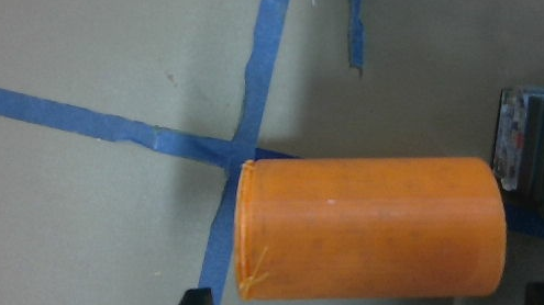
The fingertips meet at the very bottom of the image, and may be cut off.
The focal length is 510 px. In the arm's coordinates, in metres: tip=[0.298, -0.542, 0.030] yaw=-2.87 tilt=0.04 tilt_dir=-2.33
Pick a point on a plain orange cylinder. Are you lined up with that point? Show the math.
Plain orange cylinder: pixel (372, 229)
Where the gripper would land: (364, 297)
Offset right in the image ≈ 0.003 m
Offset up in the image ≈ 0.024 m
Image right, in the arm's axes = (cos(yaw), sin(yaw)) = (cos(-2.87), sin(-2.87)) = (-0.963, -0.268)
Image up, in the arm's axes = (-sin(yaw), cos(yaw)) = (0.268, -0.963)
Move = offset right × image right + offset up × image up = 0.003 × (-0.963, -0.268) + 0.024 × (0.268, -0.963) = (0.004, -0.024) m
Goal = tip + move = (0.298, -0.542) + (0.004, -0.024) = (0.302, -0.566) m
Distance to move = √(0.004² + (-0.024)²) = 0.024 m
Lined up (within 0.02 m)? 0.024 ≥ 0.02, so no
